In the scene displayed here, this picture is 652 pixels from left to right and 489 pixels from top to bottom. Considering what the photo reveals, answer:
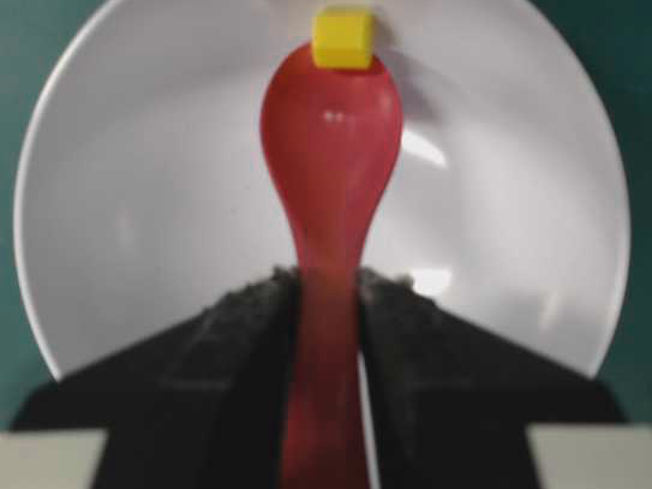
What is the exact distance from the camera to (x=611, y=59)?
0.823 ft

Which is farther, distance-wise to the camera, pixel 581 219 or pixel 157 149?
pixel 157 149

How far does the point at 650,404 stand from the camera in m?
0.26

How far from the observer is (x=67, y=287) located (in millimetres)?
215

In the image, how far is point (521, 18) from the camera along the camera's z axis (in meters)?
0.19

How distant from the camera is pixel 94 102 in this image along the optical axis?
8.29 inches

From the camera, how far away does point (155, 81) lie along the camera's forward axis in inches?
8.76

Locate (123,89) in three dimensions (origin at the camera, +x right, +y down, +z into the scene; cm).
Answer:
(-5.6, -4.2, 21.6)

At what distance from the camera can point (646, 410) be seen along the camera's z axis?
265 millimetres

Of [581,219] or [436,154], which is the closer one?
[581,219]

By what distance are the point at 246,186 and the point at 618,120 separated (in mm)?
123

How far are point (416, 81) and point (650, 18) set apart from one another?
8.2cm

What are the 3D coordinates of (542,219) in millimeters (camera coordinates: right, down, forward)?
(61, -7, 220)

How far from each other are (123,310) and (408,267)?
0.09 meters

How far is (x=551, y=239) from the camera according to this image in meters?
0.22

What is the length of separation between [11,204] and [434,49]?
152 mm

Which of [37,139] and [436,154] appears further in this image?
[436,154]

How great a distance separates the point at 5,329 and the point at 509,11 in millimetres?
199

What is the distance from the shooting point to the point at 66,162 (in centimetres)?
21.0

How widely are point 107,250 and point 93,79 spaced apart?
0.163 feet

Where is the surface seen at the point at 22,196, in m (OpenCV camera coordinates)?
(-0.078, -0.012, 0.201)
